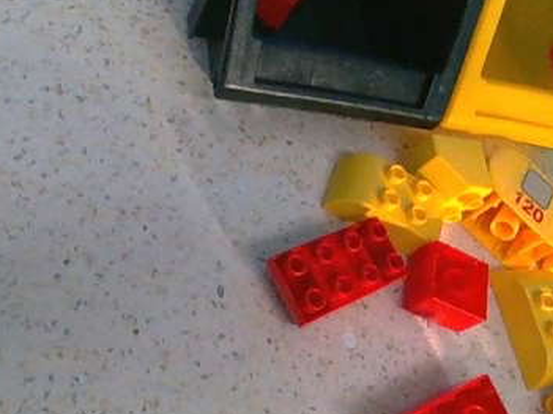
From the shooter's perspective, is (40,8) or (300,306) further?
(40,8)

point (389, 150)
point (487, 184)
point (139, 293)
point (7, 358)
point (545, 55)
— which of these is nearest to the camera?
point (7, 358)

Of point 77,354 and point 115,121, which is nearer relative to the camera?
point 77,354

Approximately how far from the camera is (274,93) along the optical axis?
0.279 m

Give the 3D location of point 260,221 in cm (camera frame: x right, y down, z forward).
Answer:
(-0.7, 0.7, 28.4)

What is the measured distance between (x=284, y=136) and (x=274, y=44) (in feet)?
0.174

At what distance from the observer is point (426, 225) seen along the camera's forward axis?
30.2 cm

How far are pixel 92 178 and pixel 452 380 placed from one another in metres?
0.190

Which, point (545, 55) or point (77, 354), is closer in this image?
point (77, 354)

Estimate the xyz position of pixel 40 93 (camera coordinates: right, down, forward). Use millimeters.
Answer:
(-102, -49, 265)

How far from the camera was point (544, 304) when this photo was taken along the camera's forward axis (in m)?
0.305

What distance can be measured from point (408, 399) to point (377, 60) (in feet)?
0.515

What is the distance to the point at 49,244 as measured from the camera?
0.771 ft

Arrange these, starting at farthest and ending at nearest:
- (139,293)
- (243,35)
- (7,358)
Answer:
(243,35), (139,293), (7,358)

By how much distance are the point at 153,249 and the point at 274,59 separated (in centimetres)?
9.9

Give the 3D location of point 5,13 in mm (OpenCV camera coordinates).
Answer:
(-121, -86, 276)

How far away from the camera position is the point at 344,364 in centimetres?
26.8

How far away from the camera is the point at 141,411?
0.220m

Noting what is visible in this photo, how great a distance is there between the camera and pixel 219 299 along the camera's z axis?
25.6 centimetres

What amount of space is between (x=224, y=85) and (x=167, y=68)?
1.84 inches

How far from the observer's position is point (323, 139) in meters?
0.325

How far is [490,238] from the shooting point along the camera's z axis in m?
0.336

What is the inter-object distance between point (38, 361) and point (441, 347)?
0.611 feet
